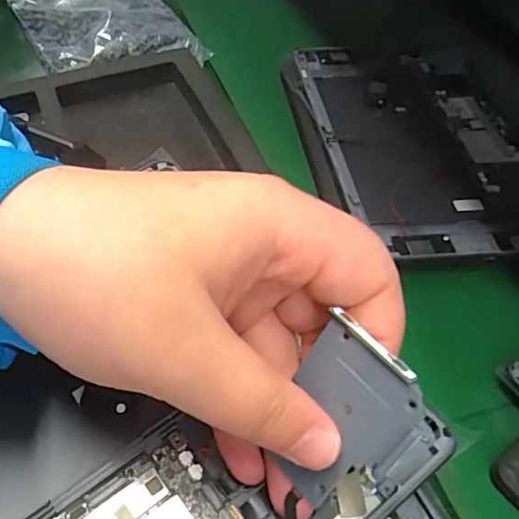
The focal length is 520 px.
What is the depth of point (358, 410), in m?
0.133
